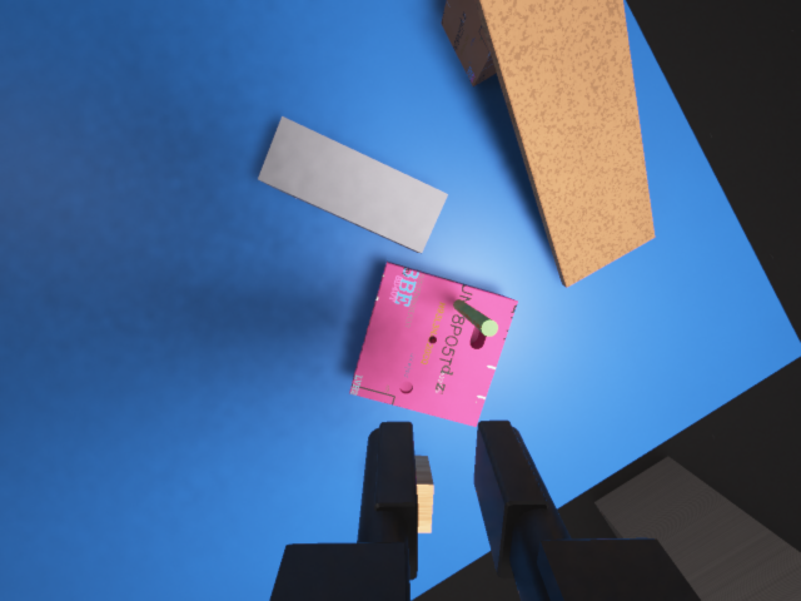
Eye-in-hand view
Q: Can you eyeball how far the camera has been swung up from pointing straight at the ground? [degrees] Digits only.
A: 8
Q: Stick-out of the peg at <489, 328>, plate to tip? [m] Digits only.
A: 0.061
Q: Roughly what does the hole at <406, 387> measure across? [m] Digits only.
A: 0.007
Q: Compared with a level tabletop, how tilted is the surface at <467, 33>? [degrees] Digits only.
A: 90
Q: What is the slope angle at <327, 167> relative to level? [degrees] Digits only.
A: 0
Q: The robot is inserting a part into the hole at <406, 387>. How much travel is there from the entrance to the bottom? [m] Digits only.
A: 0.004
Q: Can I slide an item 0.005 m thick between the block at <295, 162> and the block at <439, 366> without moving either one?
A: Yes.
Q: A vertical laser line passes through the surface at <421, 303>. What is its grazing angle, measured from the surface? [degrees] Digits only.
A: 90
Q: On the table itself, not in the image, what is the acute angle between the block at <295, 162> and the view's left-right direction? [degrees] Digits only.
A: 24
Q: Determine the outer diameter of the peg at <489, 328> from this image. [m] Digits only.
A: 0.006
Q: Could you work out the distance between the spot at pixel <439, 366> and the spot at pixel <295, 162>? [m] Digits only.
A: 0.133
